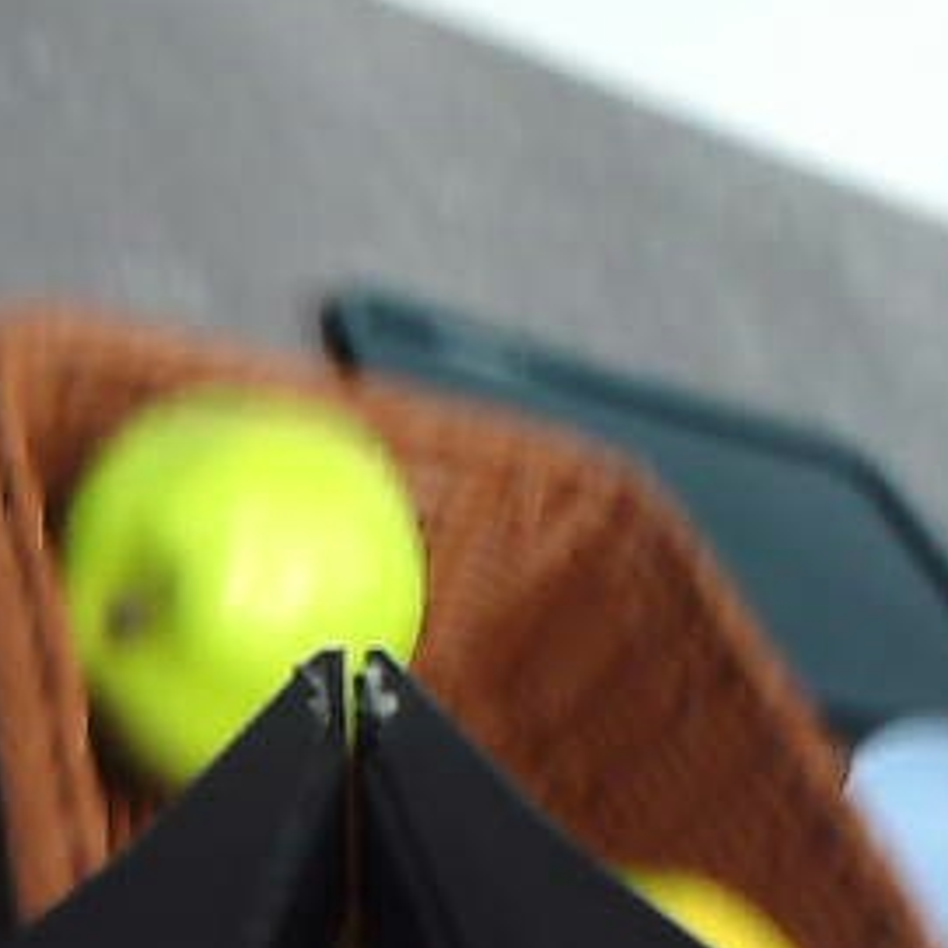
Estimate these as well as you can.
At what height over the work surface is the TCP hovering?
The drop is 0.155 m.
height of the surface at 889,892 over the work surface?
It's 0.060 m up.
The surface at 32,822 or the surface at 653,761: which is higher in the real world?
The surface at 32,822 is higher.
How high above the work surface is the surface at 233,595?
Its height is 0.073 m.
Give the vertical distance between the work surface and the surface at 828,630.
It's 0.000 m up.
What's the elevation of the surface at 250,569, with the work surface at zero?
It's 0.077 m up.
